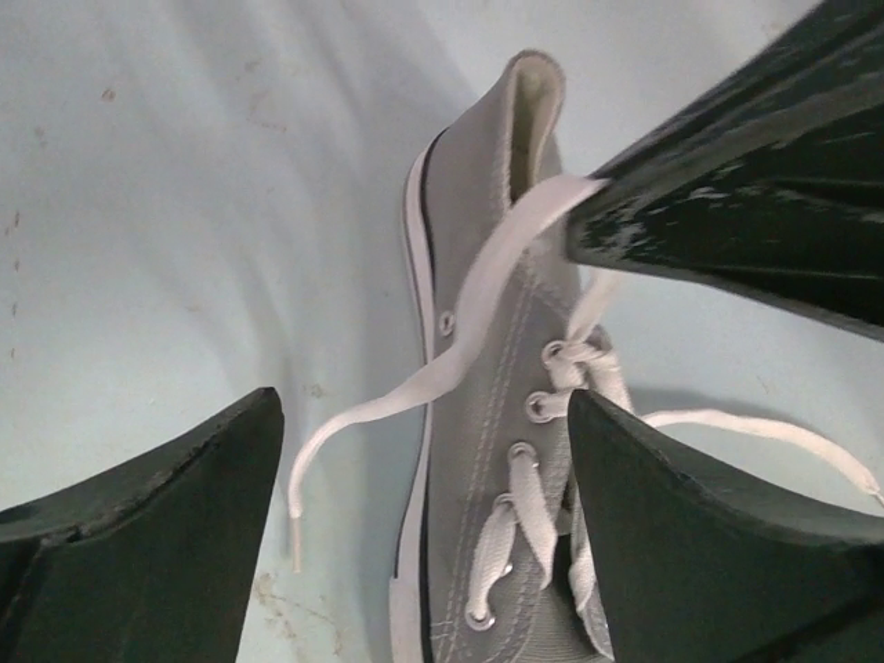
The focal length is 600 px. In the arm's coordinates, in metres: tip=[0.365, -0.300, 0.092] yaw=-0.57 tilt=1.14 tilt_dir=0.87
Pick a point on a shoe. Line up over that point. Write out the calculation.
Shoe: at (492, 587)
Going straight down, the gripper lands at: (363, 427)
Offset right in the picture ≈ 0.031 m
Offset up in the picture ≈ -0.050 m
Picture right, in the arm's axes = (cos(yaw), sin(yaw)) = (cos(-0.57), sin(-0.57)) = (0.842, -0.540)
Picture up, in the arm's axes = (-sin(yaw), cos(yaw)) = (0.540, 0.842)
Move = offset right · picture right + offset up · picture up = 0.031 · (0.842, -0.540) + (-0.050) · (0.540, 0.842) = (-0.001, -0.059) m
Target = tip + move = (0.365, -0.300) + (-0.001, -0.059) = (0.364, -0.359) m
Distance to move = √((-0.001)² + (-0.059)²) = 0.059 m
Lined up already (within 0.02 m)? 0.059 ≥ 0.02, so no
